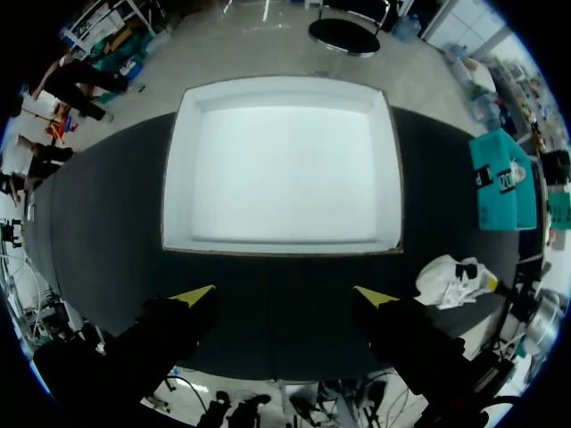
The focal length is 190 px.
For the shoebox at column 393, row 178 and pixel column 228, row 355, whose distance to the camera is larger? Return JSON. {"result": "pixel column 228, row 355"}
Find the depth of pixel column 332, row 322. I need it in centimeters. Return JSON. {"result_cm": 35.0}
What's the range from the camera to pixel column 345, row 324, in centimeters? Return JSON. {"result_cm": 35.0}
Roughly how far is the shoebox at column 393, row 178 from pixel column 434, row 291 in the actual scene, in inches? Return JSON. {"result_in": 10.3}
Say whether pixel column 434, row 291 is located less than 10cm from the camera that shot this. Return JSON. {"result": false}
